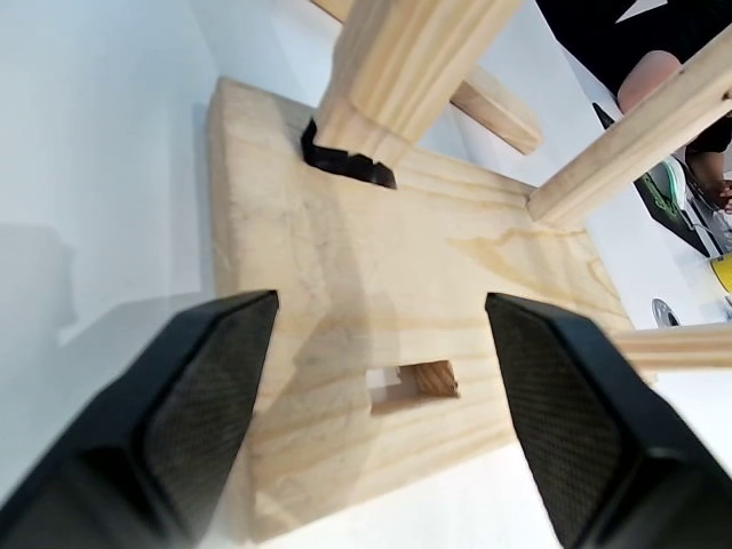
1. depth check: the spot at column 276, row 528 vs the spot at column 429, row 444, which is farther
spot at column 429, row 444
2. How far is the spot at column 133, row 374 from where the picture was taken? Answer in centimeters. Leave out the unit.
5.8
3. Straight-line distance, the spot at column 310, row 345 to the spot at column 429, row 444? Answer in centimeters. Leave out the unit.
5.2
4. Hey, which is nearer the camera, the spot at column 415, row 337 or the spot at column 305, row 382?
spot at column 305, row 382
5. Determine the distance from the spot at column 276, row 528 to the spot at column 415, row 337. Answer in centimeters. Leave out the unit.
6.9
